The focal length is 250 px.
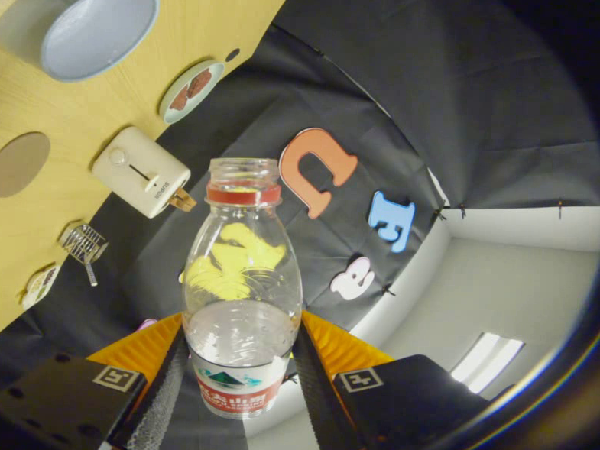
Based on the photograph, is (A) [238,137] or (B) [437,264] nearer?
(A) [238,137]

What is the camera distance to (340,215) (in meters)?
1.066

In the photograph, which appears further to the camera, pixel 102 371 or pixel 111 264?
pixel 111 264

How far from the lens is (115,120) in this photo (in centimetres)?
29.5

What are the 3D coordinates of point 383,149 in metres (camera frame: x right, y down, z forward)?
(0.404, -0.389, 1.078)

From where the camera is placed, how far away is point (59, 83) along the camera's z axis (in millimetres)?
120

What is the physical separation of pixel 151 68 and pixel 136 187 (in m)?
0.235

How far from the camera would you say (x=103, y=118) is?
257mm

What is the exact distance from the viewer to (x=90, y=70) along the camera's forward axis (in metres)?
0.096

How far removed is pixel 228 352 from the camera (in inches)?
3.77

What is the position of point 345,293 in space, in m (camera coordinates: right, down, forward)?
(0.243, 0.397, 1.228)

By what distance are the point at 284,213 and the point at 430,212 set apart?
100.9 centimetres

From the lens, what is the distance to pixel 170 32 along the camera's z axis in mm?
211

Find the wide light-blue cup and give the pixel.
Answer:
[93, 26]

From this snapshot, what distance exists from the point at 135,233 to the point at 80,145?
486 millimetres

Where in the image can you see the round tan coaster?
[17, 163]

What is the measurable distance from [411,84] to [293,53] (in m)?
0.490

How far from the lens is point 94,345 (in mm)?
664
